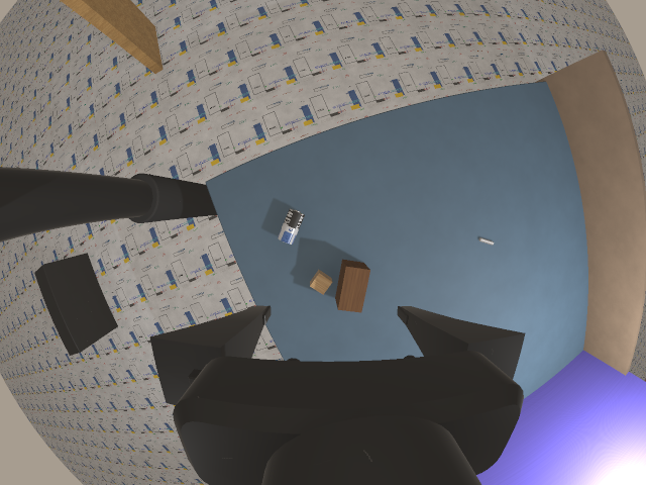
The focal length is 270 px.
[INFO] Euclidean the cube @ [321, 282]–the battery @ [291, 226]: 98 mm
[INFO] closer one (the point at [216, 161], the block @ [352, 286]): the block @ [352, 286]
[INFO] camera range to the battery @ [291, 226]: 398 mm
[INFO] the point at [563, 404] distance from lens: 400 mm
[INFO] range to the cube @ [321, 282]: 411 mm
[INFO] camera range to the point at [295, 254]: 430 mm
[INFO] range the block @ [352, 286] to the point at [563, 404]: 700 mm
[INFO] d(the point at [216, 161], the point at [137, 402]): 1580 mm
